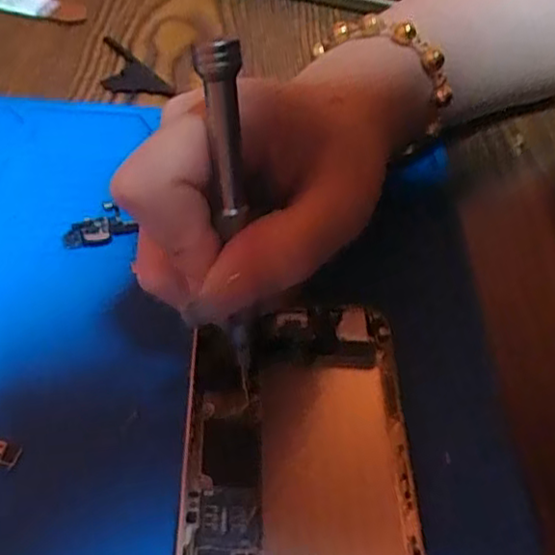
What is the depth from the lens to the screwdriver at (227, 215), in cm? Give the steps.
Edges: (227, 37), (243, 390)
True size parallel to the image plane ≈ 9.3 cm
Size in the image = sqrt((243 - 227)^2 + (390 - 37)^2) = 353 px
Focal length ≈ 670 px
Distance from the camera = focal length * true size / size in the image = 670 * 9.3 / 353 = 17.7 cm
